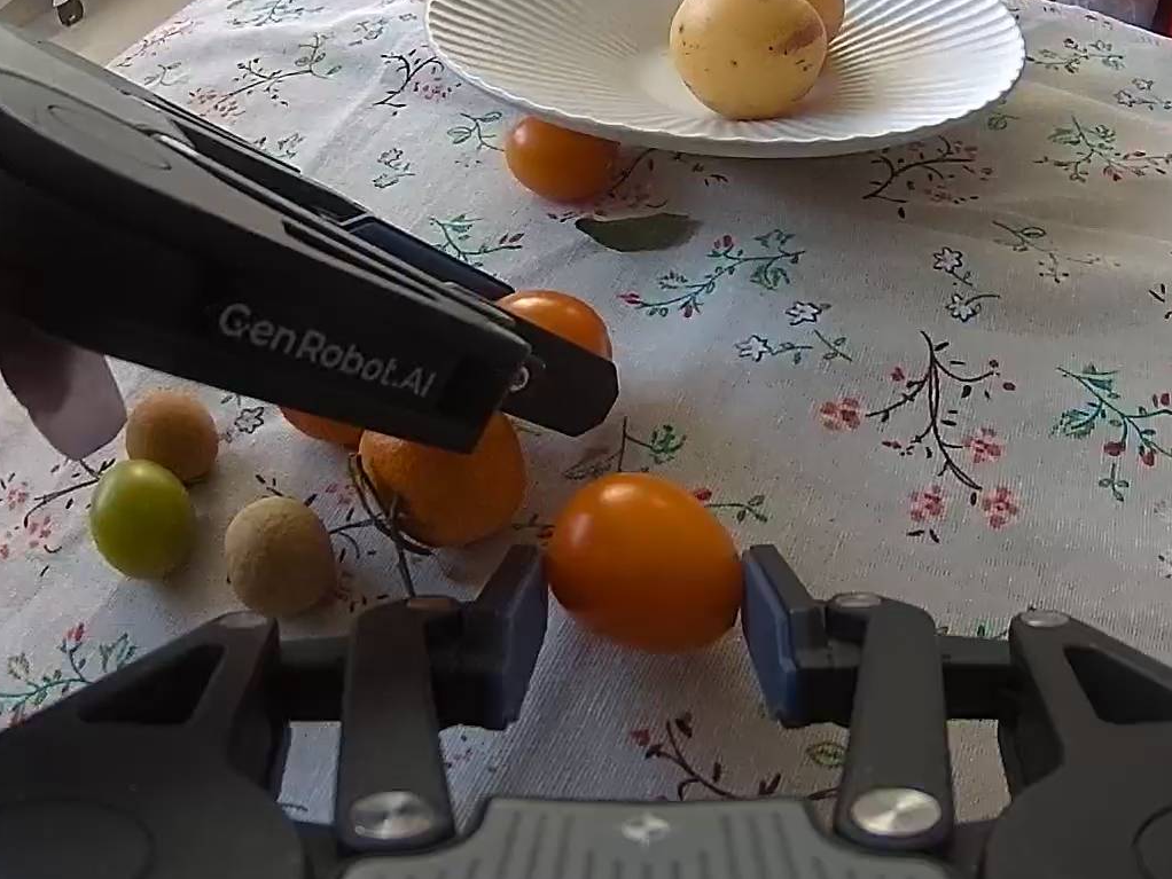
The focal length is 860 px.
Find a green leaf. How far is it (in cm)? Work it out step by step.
Position in the image: (639, 232)
Edges: (588, 236), (694, 230)
Size in pixels = √((694 − 588)² + (236 − 230)²) = 106 px
Physical size ≈ 3.3 cm
Depth = focal length × physical size ÷ size in pixels = 860 × 3.3 ÷ 106 = 26.8 cm
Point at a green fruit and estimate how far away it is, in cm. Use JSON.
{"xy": [142, 517], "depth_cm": 17.9}
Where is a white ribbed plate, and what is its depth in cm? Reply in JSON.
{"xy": [536, 50], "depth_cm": 29.1}
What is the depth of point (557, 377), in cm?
15.7
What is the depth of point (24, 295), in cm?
7.3
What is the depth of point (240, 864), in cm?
4.7
